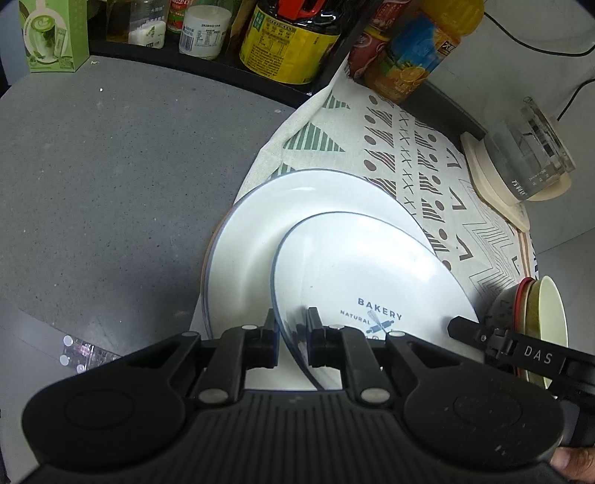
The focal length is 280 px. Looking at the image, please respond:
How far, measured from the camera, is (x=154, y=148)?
21.8cm

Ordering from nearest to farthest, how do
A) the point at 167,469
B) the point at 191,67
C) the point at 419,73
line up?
the point at 167,469 → the point at 191,67 → the point at 419,73

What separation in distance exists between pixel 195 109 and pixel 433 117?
0.404 metres

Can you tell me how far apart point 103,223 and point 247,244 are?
123 mm

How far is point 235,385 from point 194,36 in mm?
333

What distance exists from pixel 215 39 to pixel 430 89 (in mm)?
385

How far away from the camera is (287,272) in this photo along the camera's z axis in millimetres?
171

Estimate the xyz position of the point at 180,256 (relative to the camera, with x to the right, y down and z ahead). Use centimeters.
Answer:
(-8.7, 0.5, 19.9)

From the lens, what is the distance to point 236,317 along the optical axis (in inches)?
6.23

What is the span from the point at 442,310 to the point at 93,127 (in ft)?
1.194

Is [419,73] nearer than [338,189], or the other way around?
[338,189]

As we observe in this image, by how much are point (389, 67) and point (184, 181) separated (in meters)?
0.339

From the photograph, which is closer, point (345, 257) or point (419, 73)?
point (345, 257)

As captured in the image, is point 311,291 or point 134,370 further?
point 311,291

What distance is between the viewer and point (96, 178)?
189mm

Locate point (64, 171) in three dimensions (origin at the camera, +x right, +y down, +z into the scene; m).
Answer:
(-0.206, -0.070, 0.177)

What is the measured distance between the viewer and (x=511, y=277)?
1.226 feet

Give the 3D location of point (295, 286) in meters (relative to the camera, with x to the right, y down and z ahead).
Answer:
(0.000, 0.023, 0.171)

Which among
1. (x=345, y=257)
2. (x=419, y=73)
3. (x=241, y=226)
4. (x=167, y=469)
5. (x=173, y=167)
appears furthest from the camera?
(x=419, y=73)

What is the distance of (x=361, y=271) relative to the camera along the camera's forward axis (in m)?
0.201

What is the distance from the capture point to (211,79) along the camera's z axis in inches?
10.60

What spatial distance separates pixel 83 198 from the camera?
0.588ft

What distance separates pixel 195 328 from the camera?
184mm
